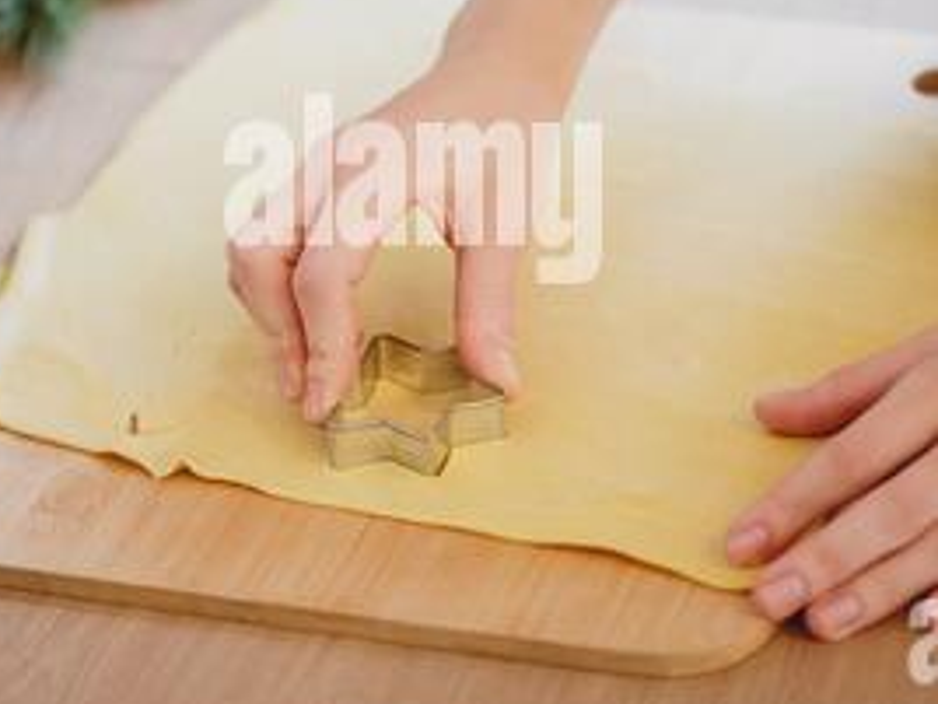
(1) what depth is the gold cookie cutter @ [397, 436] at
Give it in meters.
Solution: 1.17
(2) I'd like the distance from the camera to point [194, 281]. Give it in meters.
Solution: 1.28
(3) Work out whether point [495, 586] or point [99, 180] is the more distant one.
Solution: point [99, 180]
